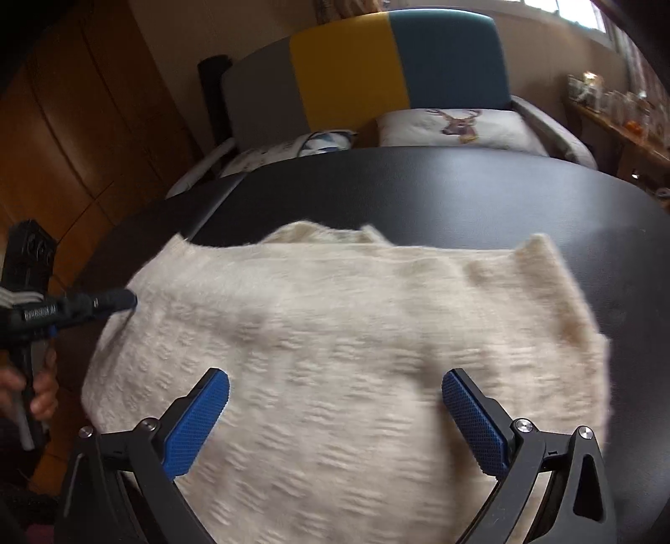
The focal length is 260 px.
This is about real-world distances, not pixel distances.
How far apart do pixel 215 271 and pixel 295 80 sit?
903 mm

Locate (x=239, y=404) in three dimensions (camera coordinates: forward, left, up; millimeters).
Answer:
(143, 59, -69)

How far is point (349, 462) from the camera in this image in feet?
0.357

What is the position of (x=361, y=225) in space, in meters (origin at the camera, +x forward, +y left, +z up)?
(0.271, -0.029, 0.072)

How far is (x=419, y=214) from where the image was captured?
25.9 centimetres

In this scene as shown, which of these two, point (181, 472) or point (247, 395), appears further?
point (247, 395)

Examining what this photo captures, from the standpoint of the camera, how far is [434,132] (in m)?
0.569

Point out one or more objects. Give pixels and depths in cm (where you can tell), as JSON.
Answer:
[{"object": "cluttered shelf", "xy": [607, 109]}, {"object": "deer cushion", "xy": [457, 121], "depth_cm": 54.9}, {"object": "sweater", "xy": [335, 318], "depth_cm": 16.6}, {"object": "table", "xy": [461, 188], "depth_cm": 27.0}]

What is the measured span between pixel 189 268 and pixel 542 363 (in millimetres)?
311

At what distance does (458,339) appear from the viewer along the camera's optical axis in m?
0.133

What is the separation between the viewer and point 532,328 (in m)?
0.125

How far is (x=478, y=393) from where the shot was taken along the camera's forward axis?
0.088 metres

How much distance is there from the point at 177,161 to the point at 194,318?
1466 millimetres

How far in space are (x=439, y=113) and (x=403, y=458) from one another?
0.824 m

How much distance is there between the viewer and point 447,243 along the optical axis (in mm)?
225

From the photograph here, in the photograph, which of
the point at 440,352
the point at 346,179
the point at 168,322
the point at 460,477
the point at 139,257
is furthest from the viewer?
the point at 139,257

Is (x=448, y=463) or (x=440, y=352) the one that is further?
(x=440, y=352)

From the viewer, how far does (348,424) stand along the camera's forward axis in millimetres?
123
